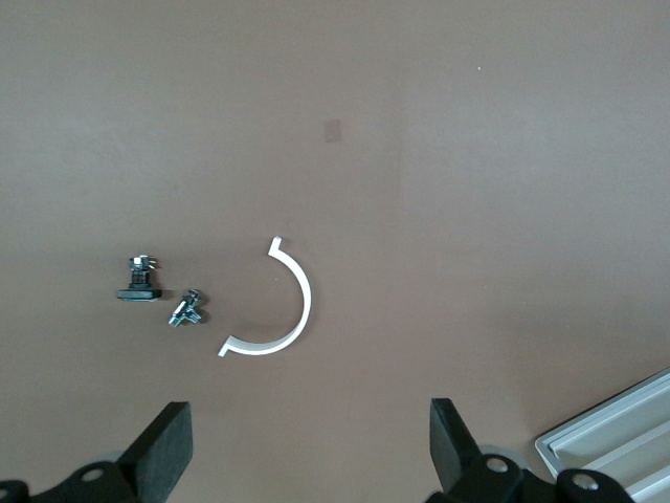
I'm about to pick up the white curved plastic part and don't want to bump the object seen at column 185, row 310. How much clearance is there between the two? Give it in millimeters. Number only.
48
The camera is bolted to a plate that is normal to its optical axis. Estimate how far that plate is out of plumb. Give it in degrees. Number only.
81
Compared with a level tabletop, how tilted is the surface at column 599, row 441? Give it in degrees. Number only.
64
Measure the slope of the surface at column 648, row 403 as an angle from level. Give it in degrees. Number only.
43
